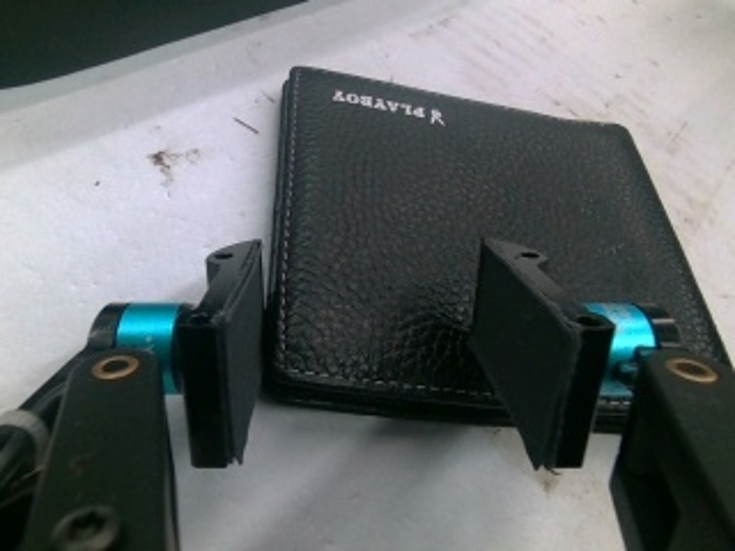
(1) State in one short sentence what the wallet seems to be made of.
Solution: The wallet seems to be made of pebbled leather.
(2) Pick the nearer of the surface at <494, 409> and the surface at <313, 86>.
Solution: The surface at <494, 409> is nearer.
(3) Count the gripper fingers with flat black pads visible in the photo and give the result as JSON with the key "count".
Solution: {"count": 2}
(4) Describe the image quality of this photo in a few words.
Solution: Slightly soft and grainy, low resolution.
